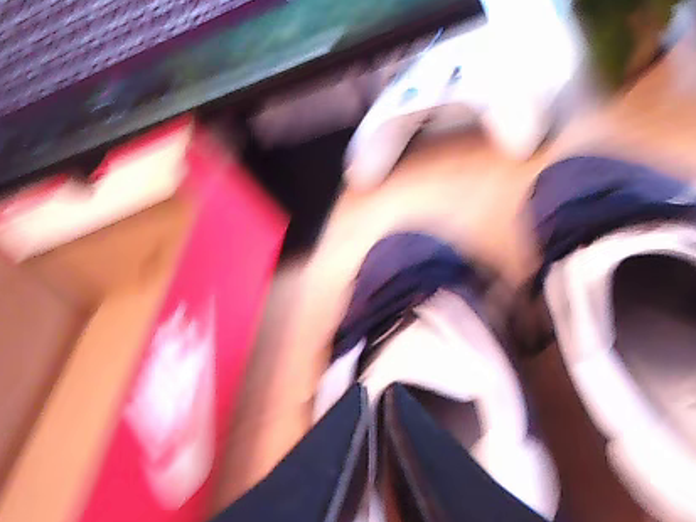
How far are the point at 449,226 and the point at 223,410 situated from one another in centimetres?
18.4

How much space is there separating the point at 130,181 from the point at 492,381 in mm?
359

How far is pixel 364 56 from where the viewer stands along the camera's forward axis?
467mm

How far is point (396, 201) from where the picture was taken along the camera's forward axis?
55.6cm

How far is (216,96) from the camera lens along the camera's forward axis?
0.52m

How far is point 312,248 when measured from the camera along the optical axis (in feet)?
1.86

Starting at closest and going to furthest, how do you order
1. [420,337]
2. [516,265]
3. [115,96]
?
[420,337], [516,265], [115,96]

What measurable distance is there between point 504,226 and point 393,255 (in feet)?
0.37

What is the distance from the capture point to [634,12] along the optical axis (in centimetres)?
48.5

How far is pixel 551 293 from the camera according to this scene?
0.920 ft

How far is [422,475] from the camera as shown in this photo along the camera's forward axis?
0.10m

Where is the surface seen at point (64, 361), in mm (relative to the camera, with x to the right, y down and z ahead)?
(-230, 81, 632)

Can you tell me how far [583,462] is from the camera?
32.9 cm

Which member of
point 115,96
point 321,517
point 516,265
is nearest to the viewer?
point 321,517

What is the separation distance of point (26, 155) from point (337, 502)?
0.59 m

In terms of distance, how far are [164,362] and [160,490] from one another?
0.07 meters

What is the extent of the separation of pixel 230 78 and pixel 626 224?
1.027 feet

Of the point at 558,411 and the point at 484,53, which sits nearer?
the point at 558,411

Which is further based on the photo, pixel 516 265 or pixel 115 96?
pixel 115 96

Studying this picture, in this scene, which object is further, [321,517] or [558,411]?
[558,411]

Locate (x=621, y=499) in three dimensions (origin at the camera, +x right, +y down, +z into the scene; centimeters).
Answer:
(10.9, 9.6, 30.9)

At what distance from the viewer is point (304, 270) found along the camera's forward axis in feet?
1.80

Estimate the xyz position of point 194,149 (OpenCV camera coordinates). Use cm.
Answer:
(-10.4, -7.6, 51.9)
